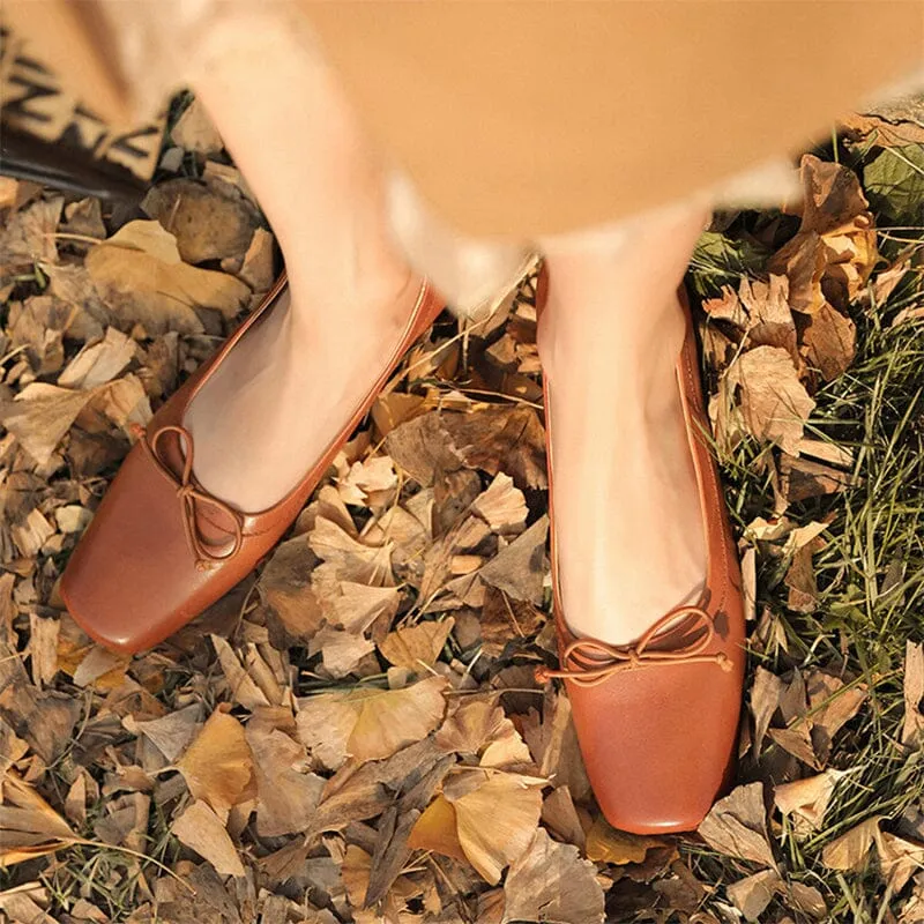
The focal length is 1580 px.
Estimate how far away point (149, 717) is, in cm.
71.3
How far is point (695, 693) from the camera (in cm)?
65.1
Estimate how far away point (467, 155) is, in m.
0.425
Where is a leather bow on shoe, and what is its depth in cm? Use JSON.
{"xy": [638, 653], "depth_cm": 64.5}
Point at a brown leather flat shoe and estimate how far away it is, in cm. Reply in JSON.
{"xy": [665, 673], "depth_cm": 65.1}
